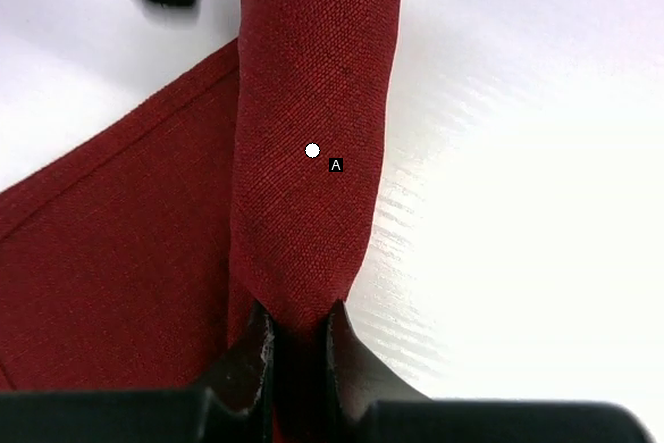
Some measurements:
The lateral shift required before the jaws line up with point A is 0.3 cm right.
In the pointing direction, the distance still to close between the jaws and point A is 1.7 cm.
